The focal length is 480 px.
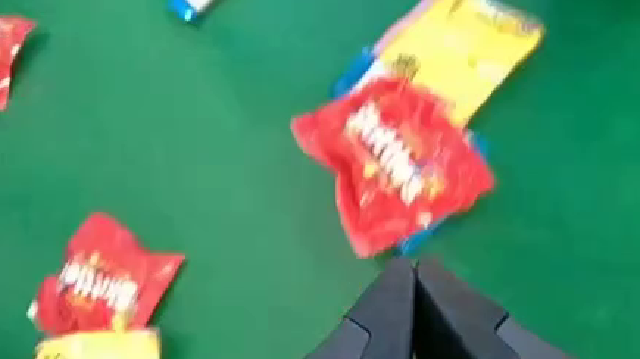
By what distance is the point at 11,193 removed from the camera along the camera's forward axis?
0.349 meters

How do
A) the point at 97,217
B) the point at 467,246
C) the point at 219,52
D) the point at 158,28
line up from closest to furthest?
1. the point at 467,246
2. the point at 97,217
3. the point at 219,52
4. the point at 158,28

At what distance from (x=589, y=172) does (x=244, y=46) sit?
0.745ft

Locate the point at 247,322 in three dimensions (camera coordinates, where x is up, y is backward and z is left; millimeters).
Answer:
(-73, -244, 36)

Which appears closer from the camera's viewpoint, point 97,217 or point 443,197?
point 443,197

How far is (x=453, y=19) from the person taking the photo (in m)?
0.267

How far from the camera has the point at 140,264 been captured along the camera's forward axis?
275mm

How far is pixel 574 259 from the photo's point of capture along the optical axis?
19.9cm

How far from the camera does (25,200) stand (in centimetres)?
34.1

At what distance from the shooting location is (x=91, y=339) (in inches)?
10.35

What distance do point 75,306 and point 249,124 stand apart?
0.142 m

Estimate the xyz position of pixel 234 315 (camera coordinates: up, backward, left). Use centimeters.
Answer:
(-7.0, -24.9, 4.3)

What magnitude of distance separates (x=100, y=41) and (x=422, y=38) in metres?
0.254

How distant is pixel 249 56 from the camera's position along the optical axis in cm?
32.2

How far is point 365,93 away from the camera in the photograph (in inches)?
9.69

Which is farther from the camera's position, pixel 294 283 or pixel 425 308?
pixel 294 283

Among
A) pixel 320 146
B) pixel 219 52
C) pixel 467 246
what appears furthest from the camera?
pixel 219 52

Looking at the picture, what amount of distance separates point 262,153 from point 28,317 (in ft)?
0.556

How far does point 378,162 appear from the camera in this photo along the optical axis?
229 millimetres

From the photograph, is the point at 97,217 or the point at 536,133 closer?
the point at 536,133

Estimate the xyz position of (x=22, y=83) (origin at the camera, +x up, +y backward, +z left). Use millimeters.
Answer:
(75, -399, 230)

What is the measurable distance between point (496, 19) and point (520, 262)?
13.5 cm

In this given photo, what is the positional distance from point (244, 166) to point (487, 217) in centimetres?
14.2
